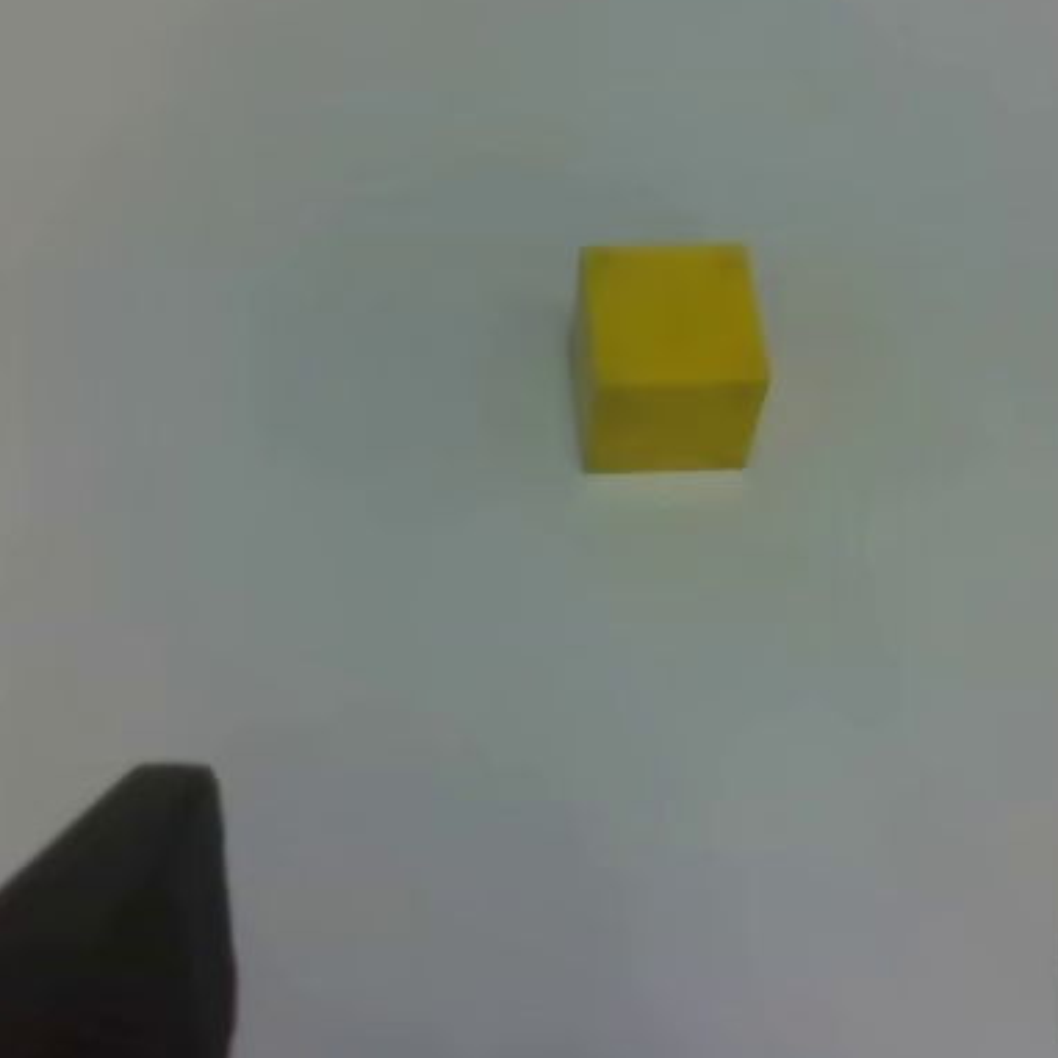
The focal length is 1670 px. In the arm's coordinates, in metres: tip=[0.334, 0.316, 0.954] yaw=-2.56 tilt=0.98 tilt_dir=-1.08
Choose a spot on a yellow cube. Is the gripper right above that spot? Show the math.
Yellow cube: at (668, 330)
Going straight down, the gripper lands: below the picture
Gap right in the picture ≈ 0.033 m
Gap up in the picture ≈ 0.178 m
Picture right, in the arm's axes = (cos(yaw), sin(yaw)) = (cos(-2.56), sin(-2.56)) = (-0.836, -0.549)
Picture up, in the arm's axes = (-sin(yaw), cos(yaw)) = (0.549, -0.836)
Move = gap right · picture right + gap up · picture up = 0.033 · (-0.836, -0.549) + 0.178 · (0.549, -0.836) = (0.070, -0.167) m
Target = tip + move = (0.334, 0.316) + (0.070, -0.167) = (0.404, 0.149) m
Length of the move = √(0.070² + (-0.167)²) = 0.181 m
Lined up (within 0.02 m)? 0.181 ≥ 0.02, so no
